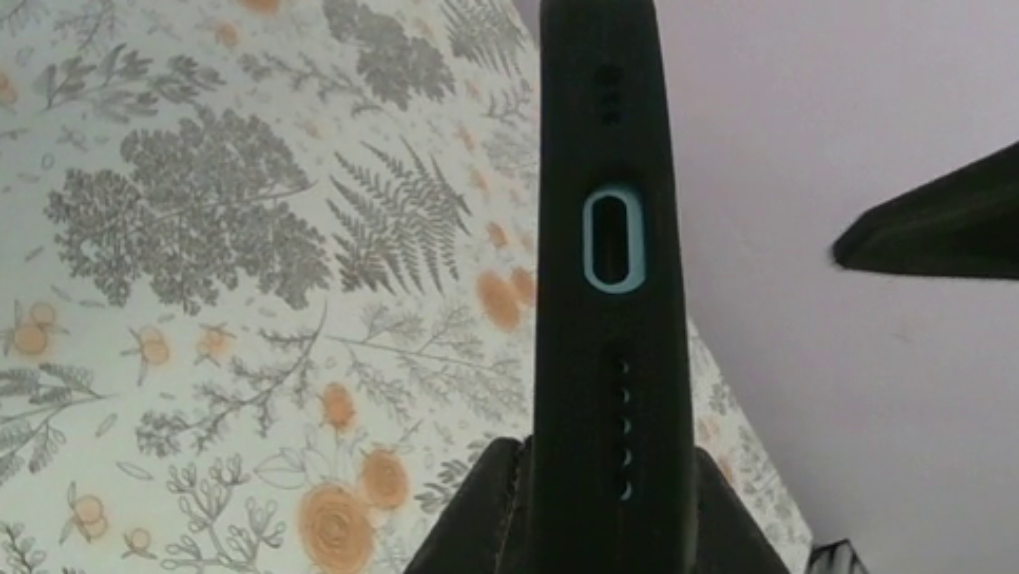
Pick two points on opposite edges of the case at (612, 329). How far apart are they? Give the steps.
Actual size ~ 1.2 cm
Edges: (536, 326), (687, 333)
Apparent size = sqrt((687 - 536)**2 + (333 - 326)**2) = 151 px
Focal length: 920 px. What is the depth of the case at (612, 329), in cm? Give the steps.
Distance = focal length * actual size / apparent size = 920 * 1.2 / 151 = 7.3 cm
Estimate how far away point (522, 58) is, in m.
0.815
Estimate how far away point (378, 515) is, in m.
0.398
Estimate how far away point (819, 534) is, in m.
0.876
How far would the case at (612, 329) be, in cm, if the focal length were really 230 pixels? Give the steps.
Distance = focal length * actual size / apparent size = 230 * 1.2 / 151 = 1.8 cm
